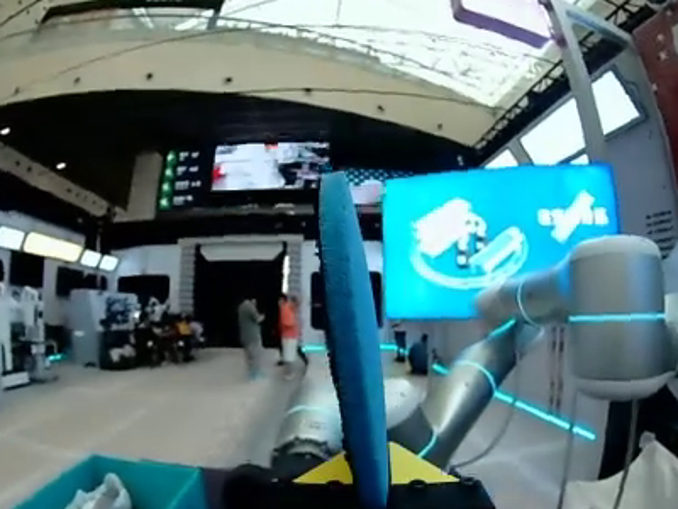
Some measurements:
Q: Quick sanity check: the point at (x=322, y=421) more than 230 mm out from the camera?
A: Yep.
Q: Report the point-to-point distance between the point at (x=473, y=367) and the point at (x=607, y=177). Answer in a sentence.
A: My estimate is 1196 mm.
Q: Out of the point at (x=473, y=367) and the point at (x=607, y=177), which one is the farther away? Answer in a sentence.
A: The point at (x=607, y=177) is the more distant one.
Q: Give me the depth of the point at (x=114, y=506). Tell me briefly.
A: Depth: 473 mm.
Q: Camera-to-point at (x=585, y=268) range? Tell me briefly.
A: Roughly 312 mm.
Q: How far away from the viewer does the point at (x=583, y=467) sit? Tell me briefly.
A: Estimated at 1879 mm.
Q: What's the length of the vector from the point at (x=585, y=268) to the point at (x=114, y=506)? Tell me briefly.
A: Best guess: 871 mm.
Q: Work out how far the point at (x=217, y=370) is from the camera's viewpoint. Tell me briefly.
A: Maybe 5858 mm.
